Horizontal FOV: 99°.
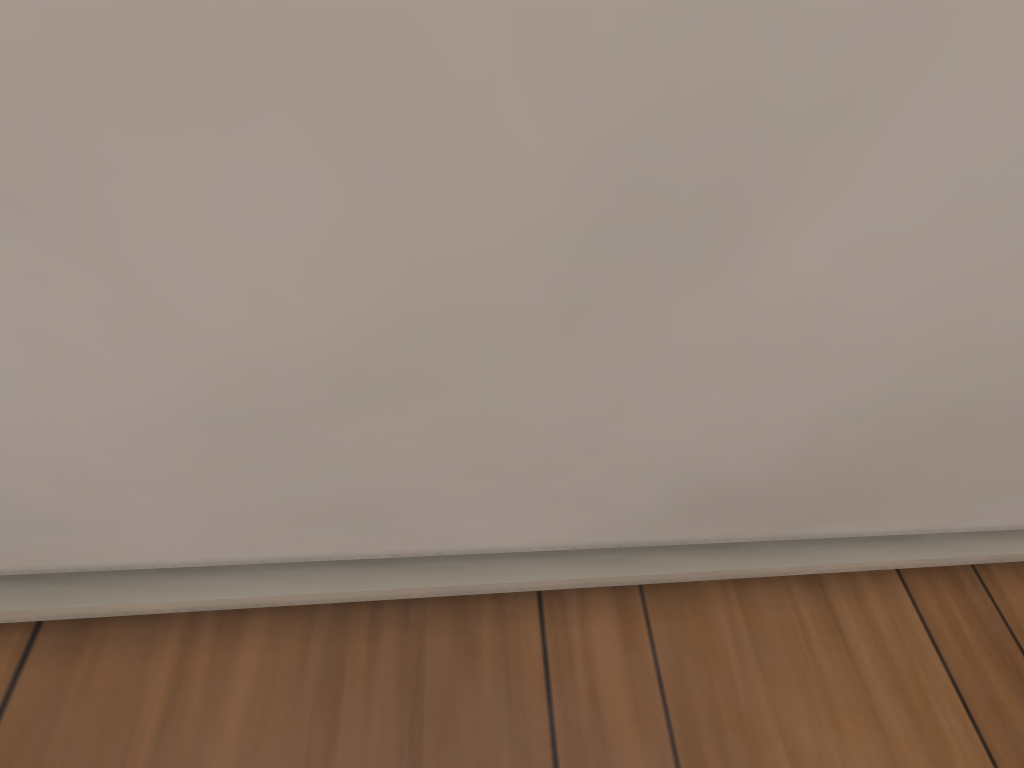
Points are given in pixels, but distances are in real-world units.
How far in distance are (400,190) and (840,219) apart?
0.119 m

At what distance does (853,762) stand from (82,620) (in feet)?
2.764

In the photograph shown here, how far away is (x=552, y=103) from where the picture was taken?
3.56 inches

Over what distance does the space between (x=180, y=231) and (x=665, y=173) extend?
120 millimetres

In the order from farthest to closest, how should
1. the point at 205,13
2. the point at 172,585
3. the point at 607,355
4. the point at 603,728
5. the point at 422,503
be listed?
the point at 603,728 → the point at 172,585 → the point at 422,503 → the point at 607,355 → the point at 205,13

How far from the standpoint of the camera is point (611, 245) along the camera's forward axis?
0.405 ft

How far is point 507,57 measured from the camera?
0.083 metres

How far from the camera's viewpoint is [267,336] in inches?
5.74

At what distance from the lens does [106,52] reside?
3.07 inches

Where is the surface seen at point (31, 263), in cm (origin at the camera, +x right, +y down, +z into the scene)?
(-12.5, -3.1, 11.4)

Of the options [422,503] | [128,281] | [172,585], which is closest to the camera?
[128,281]

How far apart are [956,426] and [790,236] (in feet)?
0.773

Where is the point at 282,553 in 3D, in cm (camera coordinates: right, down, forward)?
(-21.1, 15.6, 40.4)

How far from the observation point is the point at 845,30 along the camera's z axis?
0.083 meters

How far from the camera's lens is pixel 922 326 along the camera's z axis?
0.553ft

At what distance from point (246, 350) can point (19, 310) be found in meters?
0.058

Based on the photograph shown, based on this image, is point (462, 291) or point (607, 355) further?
point (607, 355)

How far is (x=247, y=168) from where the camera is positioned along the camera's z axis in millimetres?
97

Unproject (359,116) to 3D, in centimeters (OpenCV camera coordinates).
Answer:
(-3.1, -5.5, 9.0)

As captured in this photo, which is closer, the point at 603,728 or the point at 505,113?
the point at 505,113

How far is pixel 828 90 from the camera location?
0.092 meters

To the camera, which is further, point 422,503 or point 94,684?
point 94,684

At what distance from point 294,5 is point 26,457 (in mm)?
252
